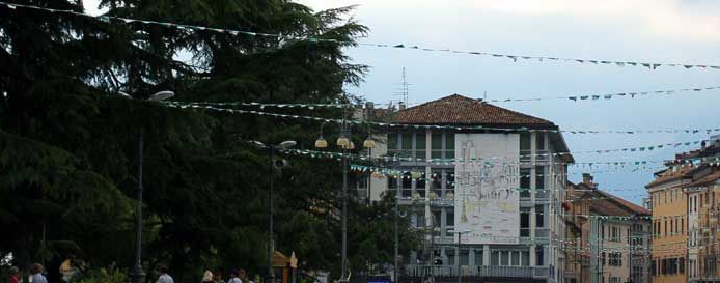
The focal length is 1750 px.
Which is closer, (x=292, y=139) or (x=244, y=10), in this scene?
(x=244, y=10)

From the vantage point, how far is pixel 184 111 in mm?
35698

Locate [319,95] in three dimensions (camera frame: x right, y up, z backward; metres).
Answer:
(-1.17, 1.31, -50.23)

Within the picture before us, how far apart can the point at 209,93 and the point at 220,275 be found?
22.9 metres

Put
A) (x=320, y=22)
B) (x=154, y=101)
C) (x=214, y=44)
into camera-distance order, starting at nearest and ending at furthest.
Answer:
1. (x=154, y=101)
2. (x=214, y=44)
3. (x=320, y=22)

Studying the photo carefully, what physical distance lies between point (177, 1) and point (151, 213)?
960cm

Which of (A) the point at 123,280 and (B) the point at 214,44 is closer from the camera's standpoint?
(B) the point at 214,44

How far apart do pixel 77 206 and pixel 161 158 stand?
920 centimetres

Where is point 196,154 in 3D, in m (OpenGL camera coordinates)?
(-3.97, -0.33, -43.02)

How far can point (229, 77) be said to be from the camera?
141 feet

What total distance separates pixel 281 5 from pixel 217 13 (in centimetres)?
285

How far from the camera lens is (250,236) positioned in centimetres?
4808

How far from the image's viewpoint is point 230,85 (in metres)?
42.2

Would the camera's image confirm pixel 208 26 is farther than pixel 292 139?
No

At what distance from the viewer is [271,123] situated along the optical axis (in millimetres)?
46451

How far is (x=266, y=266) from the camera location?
52.6 metres

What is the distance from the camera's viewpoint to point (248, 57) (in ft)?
142

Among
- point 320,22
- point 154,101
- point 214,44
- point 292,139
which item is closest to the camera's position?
point 154,101

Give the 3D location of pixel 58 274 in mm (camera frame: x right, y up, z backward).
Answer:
(-9956, -4402, -58752)

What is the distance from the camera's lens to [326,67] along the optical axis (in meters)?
46.4

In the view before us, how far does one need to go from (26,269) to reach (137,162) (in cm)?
464

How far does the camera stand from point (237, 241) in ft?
155

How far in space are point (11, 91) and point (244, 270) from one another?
68.3 feet
